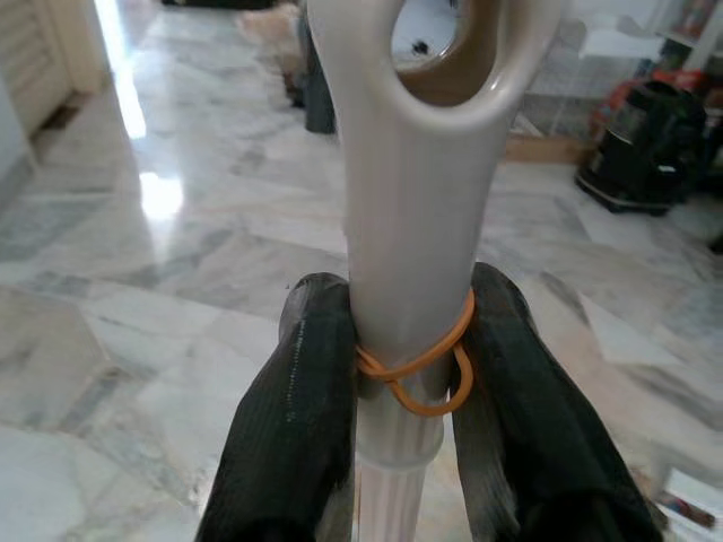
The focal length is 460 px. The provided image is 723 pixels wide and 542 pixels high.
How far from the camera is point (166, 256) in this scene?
1.18 metres

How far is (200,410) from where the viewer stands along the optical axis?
876mm

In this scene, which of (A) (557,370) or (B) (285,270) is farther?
(B) (285,270)

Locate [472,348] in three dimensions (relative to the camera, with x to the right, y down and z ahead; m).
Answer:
(0.016, 0.012, 0.071)

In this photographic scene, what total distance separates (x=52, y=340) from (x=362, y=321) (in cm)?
108.7

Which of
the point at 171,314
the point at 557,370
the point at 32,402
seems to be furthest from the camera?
the point at 171,314

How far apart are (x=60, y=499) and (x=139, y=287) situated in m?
0.47

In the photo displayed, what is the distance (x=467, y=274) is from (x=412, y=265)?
0.01 metres

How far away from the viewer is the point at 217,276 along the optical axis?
1.15 m

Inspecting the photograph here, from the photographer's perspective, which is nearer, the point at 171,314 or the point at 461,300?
the point at 461,300

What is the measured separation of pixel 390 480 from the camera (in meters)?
0.11

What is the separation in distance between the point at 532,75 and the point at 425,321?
38 mm

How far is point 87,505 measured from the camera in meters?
0.75

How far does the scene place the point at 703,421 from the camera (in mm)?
1042

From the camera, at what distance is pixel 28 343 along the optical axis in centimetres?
92.5

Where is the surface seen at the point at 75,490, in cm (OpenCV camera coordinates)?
(-48.7, 36.0, 76.0)

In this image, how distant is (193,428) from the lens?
0.85 meters

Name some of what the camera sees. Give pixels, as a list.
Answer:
- rubber band (421, 373)
